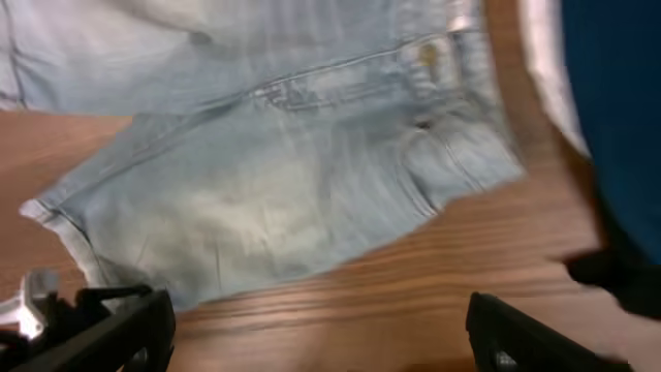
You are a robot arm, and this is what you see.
> Guess how far the shorts seen at (x=258, y=177) is from the lens. Use mm. Digits only.
365
> What's the distance from my viewpoint to the navy garment seen at (x=615, y=103), in mm? Digits only.
276
> Work out how far the point at (x=429, y=166) is from the camera's viewpoint. Use mm. Digits only.
288
